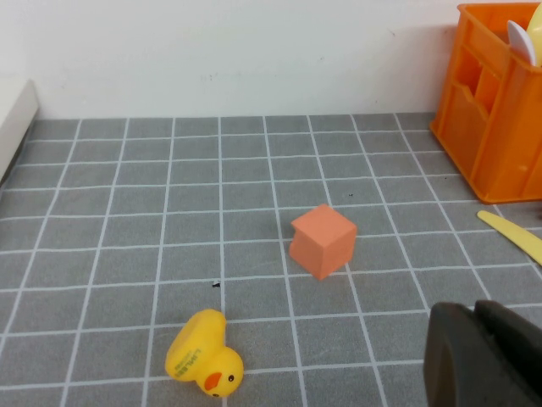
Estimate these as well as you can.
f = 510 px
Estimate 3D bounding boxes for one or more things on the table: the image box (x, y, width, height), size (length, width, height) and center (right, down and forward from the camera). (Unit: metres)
- yellow rubber duck: [165, 309, 79, 88], [0.044, 0.041, 0.040], [-0.039, 0.095, 0.321] m
- orange cube: [289, 204, 68, 76], [0.038, 0.037, 0.037], [0.040, 0.033, 0.402] m

